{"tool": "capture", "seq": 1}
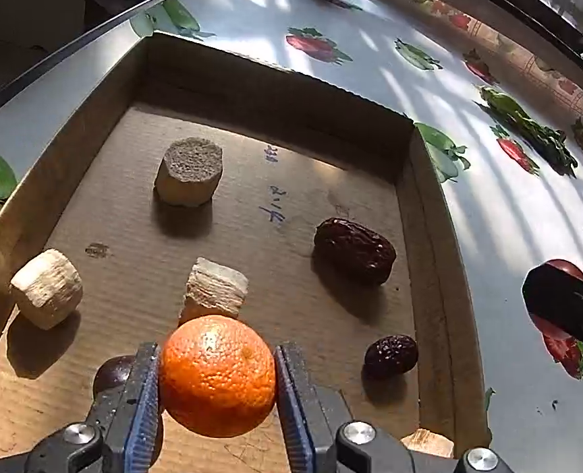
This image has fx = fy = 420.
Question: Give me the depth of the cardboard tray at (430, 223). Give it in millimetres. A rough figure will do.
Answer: 246 mm

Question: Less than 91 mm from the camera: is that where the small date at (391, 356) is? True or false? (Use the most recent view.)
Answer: false

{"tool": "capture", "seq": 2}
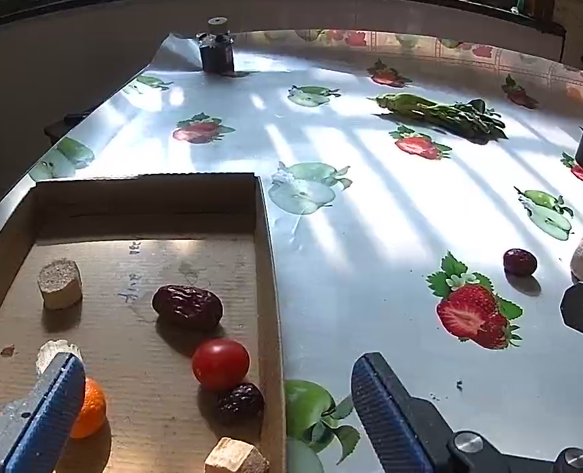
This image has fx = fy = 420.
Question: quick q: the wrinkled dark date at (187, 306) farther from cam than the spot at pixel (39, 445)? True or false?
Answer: true

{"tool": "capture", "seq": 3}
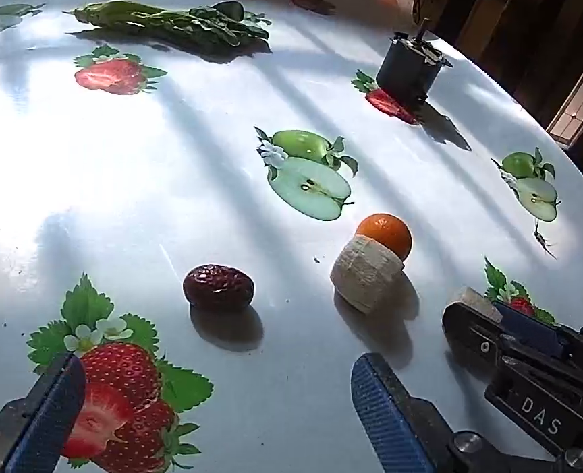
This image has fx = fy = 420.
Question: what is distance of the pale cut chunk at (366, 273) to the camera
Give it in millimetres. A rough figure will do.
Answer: 201 mm

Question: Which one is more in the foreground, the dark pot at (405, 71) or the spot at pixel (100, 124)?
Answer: the spot at pixel (100, 124)

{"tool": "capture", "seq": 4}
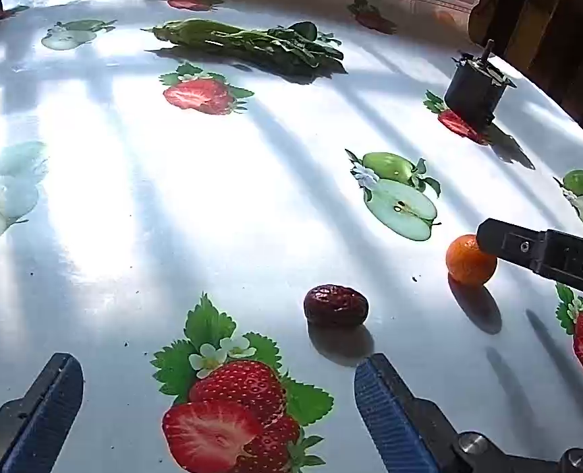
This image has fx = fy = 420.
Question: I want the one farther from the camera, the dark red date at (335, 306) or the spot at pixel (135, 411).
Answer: the dark red date at (335, 306)

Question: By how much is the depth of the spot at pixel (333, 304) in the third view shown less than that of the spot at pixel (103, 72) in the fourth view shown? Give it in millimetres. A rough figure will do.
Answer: 101 mm

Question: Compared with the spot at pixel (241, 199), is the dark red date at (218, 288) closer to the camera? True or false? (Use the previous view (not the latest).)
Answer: true

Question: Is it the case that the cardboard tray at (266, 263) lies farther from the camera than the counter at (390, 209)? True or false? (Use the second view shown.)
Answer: false

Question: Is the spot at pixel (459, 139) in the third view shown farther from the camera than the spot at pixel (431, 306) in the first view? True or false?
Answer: true

